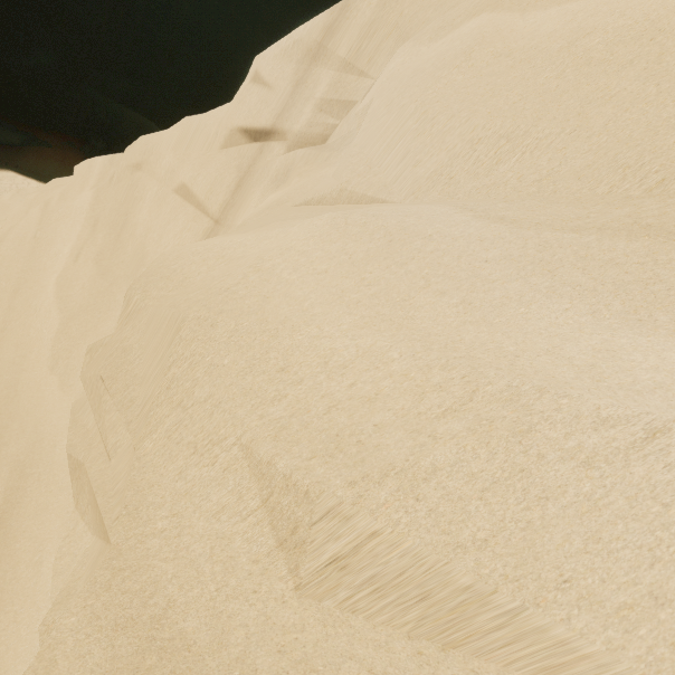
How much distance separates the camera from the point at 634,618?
771mm

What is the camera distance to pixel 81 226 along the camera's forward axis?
347 inches

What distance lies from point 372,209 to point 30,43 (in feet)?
121

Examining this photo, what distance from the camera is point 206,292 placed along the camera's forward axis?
7.06 ft

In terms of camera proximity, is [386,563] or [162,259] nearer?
[386,563]

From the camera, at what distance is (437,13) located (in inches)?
172

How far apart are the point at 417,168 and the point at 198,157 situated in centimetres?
605

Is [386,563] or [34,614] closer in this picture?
[386,563]

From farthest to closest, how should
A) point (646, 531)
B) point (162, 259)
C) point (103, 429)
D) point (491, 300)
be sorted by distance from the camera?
point (162, 259)
point (103, 429)
point (491, 300)
point (646, 531)

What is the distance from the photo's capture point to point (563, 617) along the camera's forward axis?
0.81 metres

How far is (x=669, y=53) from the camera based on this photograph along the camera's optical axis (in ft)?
7.15

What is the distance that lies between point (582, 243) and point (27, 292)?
10754 millimetres

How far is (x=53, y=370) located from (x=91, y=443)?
6.12 meters

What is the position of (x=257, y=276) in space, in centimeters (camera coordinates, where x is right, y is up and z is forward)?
(-45, 34, 202)

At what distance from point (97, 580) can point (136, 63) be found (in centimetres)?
3632

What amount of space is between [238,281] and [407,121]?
2233 millimetres

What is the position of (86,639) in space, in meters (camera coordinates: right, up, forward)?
(-0.90, -1.08, 1.27)

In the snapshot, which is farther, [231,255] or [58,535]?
[58,535]

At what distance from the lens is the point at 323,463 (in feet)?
3.81

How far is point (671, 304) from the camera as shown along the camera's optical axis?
1.21 metres

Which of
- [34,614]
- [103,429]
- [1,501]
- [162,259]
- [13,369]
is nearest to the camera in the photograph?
[103,429]

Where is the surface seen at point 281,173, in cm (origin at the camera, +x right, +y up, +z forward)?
(-89, 258, 572)

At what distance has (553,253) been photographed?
1531 mm
